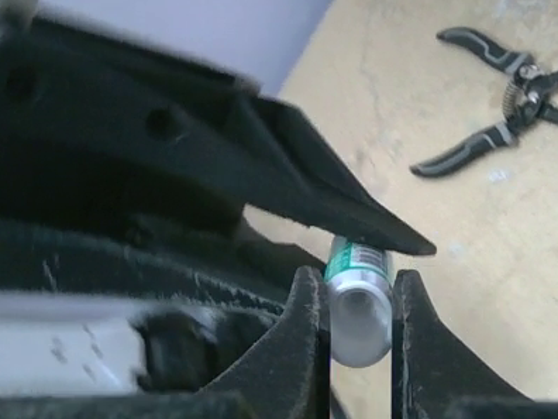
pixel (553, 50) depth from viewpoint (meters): 0.438
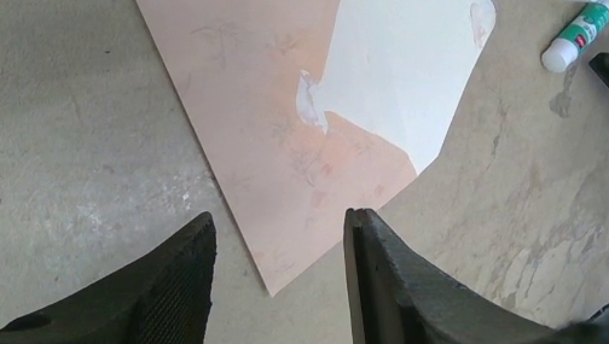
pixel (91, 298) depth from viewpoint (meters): 0.086
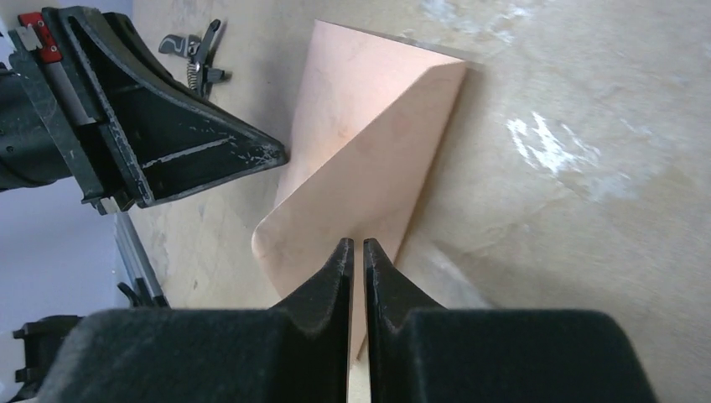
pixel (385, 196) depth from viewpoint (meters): 0.153
